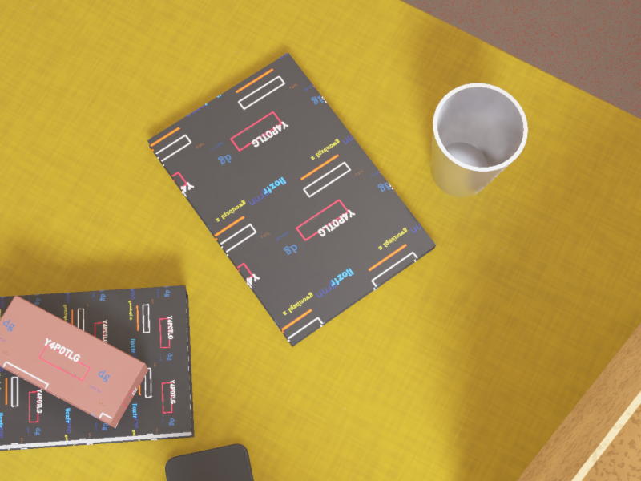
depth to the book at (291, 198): 93.8 centimetres
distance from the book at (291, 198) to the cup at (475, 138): 17.2 centimetres
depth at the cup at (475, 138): 95.6 centimetres
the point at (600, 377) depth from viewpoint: 90.2 centimetres
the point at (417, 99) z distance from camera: 98.3 centimetres
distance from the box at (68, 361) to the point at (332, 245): 24.2 centimetres
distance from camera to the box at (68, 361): 83.5 centimetres
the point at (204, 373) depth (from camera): 90.2 centimetres
